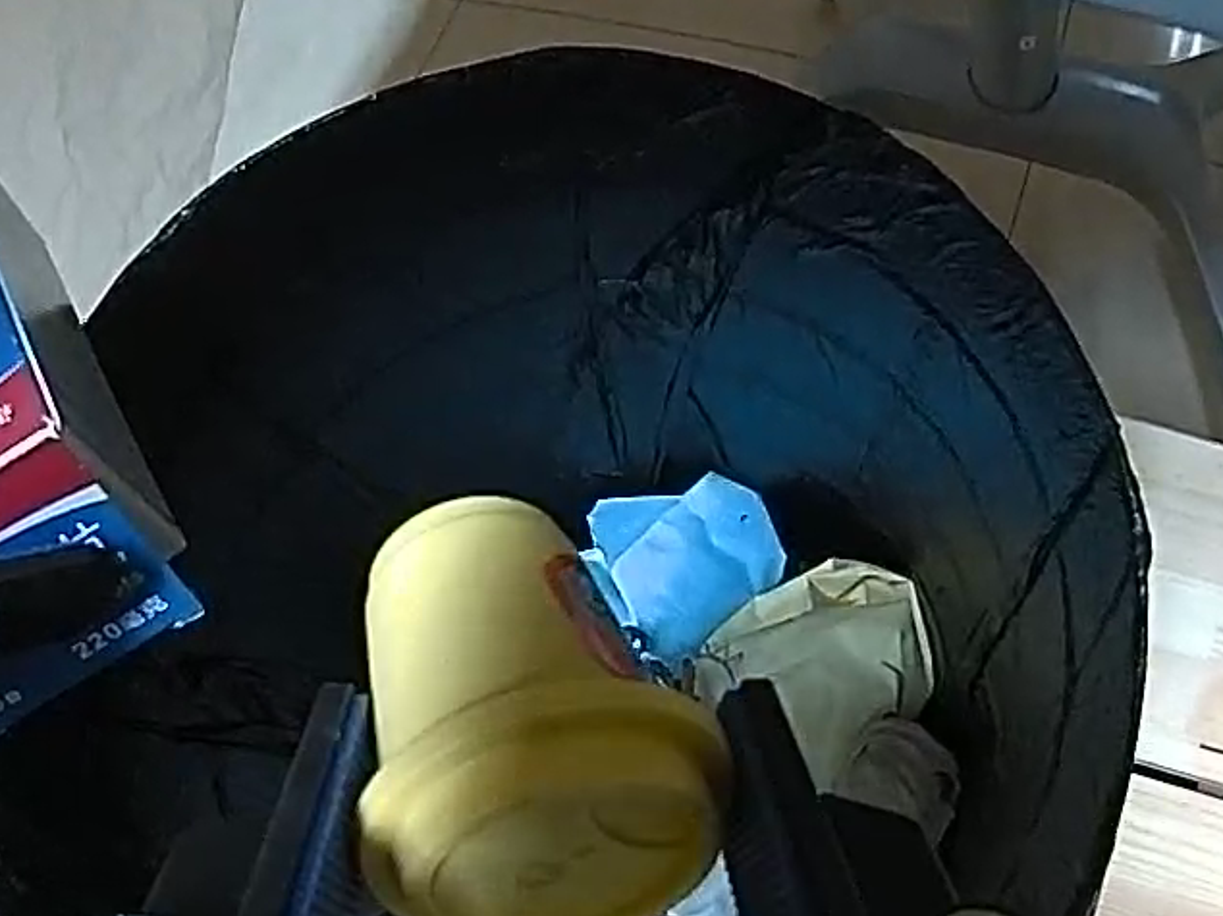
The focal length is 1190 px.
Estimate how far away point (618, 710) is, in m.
0.098
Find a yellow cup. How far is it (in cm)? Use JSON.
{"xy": [548, 793], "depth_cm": 9.6}
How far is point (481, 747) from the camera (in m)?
0.098
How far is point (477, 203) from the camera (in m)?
0.276
